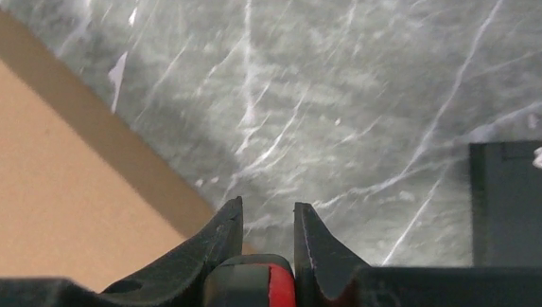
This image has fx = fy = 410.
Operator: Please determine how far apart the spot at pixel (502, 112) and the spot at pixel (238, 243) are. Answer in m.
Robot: Somewhere around 0.185 meters.
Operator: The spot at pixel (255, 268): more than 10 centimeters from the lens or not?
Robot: Nope.
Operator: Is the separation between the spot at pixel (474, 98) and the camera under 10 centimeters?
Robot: Nope.
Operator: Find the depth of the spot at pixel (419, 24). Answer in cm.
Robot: About 24.4 centimeters.
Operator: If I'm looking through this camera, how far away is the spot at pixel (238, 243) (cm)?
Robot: 14.2 centimeters from the camera.
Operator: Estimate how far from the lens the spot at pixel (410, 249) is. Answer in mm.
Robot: I'd estimate 250 millimeters.
